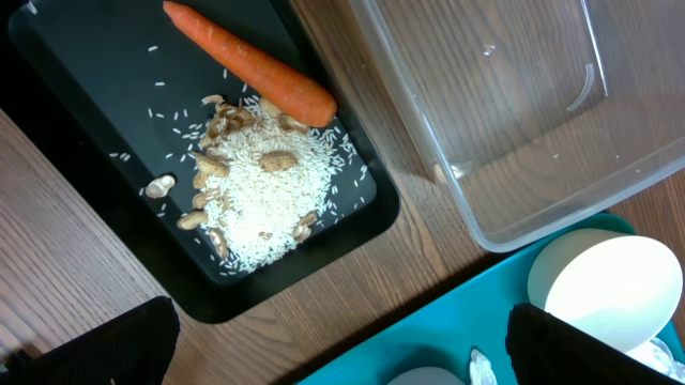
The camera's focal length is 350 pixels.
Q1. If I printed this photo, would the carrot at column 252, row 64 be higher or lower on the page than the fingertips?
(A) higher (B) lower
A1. (A)

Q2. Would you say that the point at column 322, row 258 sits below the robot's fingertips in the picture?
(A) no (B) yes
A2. (A)

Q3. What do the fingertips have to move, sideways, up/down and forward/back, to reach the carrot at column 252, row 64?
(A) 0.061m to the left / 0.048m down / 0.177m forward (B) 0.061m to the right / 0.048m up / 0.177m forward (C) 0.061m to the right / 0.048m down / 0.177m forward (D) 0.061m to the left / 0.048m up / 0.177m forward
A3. (D)

